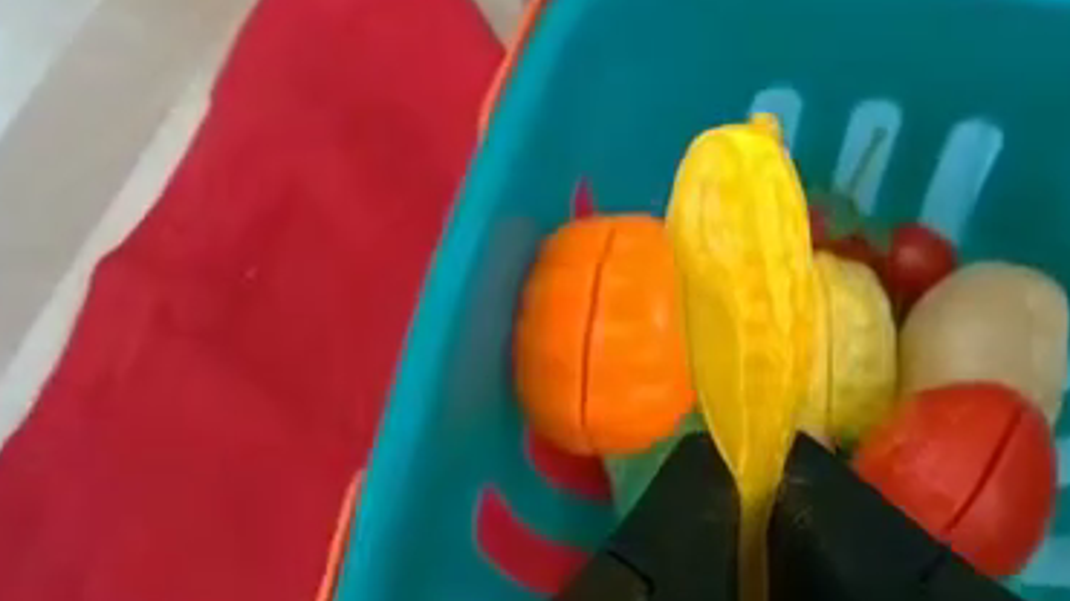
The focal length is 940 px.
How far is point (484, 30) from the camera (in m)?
0.314
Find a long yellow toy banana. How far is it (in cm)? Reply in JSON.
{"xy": [738, 221], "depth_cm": 9.6}
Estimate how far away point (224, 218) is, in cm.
27.9
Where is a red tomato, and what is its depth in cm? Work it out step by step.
Pixel: (955, 457)
Edge pixels: (904, 405), (1048, 525)
Size in pixels = √((1048 − 904)² + (525 − 405)²) = 187 px
Physical size ≈ 3.8 cm
Depth = focal length × physical size / size in pixels = 940 × 3.8 / 187 = 19.1 cm
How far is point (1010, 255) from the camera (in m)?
0.264
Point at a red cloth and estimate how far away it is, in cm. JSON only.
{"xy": [134, 541], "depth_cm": 23.6}
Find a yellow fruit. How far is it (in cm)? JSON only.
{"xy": [854, 362], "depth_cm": 22.0}
